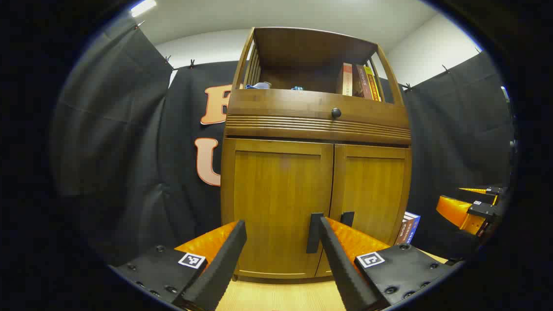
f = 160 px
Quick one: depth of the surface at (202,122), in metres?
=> 0.874 metres.
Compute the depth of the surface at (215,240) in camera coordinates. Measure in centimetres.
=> 10.3 centimetres.
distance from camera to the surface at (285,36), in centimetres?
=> 51.2 centimetres.
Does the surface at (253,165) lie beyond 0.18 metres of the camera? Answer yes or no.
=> Yes.
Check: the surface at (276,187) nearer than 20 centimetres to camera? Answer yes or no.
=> No.
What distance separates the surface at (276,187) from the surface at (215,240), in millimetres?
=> 276 millimetres.
